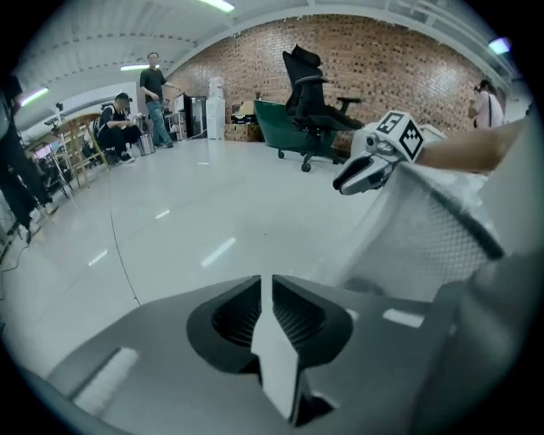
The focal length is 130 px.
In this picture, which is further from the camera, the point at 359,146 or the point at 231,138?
the point at 231,138

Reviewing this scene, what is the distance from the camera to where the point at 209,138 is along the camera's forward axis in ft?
7.741

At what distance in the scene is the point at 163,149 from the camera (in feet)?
5.515

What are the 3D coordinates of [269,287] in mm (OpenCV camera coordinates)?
(4, 153, 253)

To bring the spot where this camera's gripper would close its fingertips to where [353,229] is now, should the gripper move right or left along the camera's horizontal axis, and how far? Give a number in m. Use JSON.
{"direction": "right", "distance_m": 0.303}

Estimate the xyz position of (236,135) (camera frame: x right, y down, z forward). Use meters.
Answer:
(-0.560, -1.445, 2.045)

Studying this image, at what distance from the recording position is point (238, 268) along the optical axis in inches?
11.12

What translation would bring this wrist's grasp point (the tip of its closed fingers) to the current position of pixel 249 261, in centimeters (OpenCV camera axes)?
(-5.3, 5.7, 19.1)

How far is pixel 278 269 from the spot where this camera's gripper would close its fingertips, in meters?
0.194

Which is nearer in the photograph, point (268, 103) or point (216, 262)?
point (216, 262)

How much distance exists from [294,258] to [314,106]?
3.083ft

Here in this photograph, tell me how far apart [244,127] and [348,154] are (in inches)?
68.21

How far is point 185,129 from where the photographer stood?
2.642 m

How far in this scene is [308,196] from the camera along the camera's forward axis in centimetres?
58.1

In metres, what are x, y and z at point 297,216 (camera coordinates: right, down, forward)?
(0.105, 0.001, 0.457)

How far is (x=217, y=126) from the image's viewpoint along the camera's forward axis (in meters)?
2.165

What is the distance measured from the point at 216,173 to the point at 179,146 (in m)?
1.774

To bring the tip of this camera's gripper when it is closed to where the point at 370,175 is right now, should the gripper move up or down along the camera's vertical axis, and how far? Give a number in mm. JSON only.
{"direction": "up", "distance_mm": 126}

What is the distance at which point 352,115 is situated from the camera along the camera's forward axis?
1.357 metres

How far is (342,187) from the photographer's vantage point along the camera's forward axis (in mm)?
222

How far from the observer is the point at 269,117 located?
4.700 feet

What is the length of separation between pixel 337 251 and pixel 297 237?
0.123 meters

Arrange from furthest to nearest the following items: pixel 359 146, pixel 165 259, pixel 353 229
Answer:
pixel 359 146, pixel 353 229, pixel 165 259

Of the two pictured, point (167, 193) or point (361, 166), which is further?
point (167, 193)

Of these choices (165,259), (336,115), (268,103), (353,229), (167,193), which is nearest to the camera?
(165,259)

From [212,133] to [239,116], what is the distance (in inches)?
30.45

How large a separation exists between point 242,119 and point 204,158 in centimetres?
136.8
